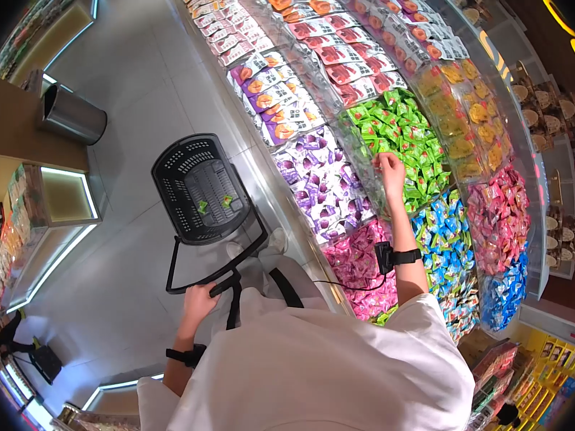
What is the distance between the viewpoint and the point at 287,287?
1.832 ft

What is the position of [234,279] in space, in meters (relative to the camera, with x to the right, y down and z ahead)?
(-0.131, 0.159, 0.524)

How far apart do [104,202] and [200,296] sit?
4.512 feet

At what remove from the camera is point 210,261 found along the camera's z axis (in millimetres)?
1300

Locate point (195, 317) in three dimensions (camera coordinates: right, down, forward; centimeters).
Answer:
(-20.7, 22.9, 42.9)

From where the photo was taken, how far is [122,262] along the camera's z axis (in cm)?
119.5

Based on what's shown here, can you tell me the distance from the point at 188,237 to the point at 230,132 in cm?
73.0

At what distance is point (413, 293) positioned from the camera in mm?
350

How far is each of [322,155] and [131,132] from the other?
53.06 inches

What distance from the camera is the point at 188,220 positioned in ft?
3.469

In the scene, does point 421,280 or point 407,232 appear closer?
point 421,280

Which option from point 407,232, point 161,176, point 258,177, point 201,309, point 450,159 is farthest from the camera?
point 258,177

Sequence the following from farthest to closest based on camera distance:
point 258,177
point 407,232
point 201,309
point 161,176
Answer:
point 258,177, point 161,176, point 201,309, point 407,232

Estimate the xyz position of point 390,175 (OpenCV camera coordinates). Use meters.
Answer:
(0.214, -0.084, 0.420)

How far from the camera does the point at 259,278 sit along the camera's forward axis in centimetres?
109.8

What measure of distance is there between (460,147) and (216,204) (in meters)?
1.243

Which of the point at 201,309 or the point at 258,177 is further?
the point at 258,177

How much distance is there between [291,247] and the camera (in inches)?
54.21

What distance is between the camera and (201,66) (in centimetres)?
125.5

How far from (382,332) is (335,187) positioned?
20.22 inches

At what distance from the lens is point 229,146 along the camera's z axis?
52.11 inches

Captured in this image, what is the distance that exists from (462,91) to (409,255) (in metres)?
0.489

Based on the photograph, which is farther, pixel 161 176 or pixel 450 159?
pixel 161 176
